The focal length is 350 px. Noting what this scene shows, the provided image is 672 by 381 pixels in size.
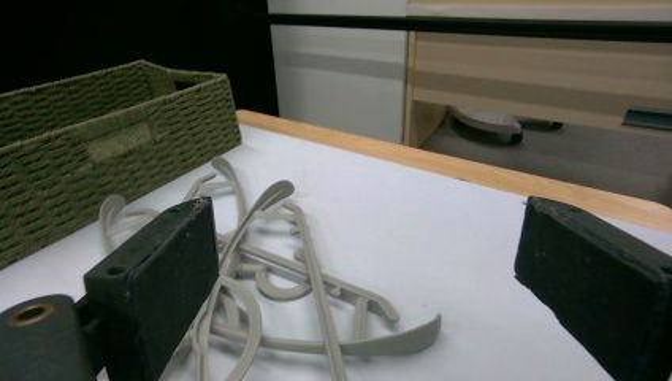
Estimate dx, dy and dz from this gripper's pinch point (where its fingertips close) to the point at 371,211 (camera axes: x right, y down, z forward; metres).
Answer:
(0.036, 0.020, 0.312)

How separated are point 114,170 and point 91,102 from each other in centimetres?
26.7

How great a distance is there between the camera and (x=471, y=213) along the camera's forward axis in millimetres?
410

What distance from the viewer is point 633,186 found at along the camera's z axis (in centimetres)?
140.5

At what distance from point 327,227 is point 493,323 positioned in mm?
196

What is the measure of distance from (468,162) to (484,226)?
6.88 inches

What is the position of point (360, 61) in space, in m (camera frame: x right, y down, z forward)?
(0.115, -0.587, 1.569)

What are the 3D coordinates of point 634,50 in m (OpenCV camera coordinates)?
(0.925, -0.432, 1.058)

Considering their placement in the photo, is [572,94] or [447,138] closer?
[572,94]

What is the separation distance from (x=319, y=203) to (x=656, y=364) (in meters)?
0.393

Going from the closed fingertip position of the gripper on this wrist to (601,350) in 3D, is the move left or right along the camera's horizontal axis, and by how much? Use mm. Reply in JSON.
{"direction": "right", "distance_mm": 46}

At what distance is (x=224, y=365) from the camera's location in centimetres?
27.1

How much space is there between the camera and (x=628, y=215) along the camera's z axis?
16.27 inches

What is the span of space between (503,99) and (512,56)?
162mm

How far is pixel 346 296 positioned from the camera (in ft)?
1.061

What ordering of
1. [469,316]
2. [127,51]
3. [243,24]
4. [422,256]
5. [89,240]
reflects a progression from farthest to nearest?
[243,24] → [127,51] → [89,240] → [422,256] → [469,316]

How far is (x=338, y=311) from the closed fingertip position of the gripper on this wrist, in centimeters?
22.0

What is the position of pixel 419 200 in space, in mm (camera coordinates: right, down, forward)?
(107, 14, 439)

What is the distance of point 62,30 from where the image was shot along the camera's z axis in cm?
92.2

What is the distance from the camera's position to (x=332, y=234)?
39.5 cm

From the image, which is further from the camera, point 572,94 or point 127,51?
point 572,94

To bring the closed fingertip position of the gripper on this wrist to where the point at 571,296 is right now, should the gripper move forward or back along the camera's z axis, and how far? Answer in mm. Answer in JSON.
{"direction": "back", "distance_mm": 35}

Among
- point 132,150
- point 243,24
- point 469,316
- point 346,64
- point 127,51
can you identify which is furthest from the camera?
point 346,64

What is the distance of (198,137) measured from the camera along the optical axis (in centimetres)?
53.4

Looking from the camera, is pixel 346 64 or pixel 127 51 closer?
pixel 127 51

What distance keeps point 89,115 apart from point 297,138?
383 millimetres

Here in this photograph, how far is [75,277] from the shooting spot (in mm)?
361
